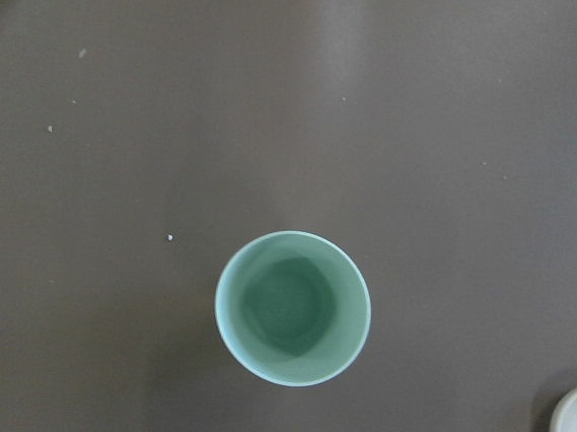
<question>What depth does the camera see point [345, 208] at? Spell it out.</question>
<answer>Thirteen inches</answer>
<question>Are the camera and point [358, 136] separated by more than 7.5 inches? (yes/no)</question>
<answer>Yes</answer>
<question>For the log: distance between point [532, 396] and point [158, 240]? Spell it out.</question>
<answer>Eleven inches</answer>
<question>What's the distance from my viewpoint to point [532, 396]? Spell it out.</question>
<answer>Twelve inches</answer>
<question>What's the camera depth reading for point [158, 240]? Spell it out.</question>
<answer>Thirteen inches</answer>
<question>How far away does point [41, 261] sit from the point where this was shot? Spell it out.</question>
<answer>Twelve inches</answer>
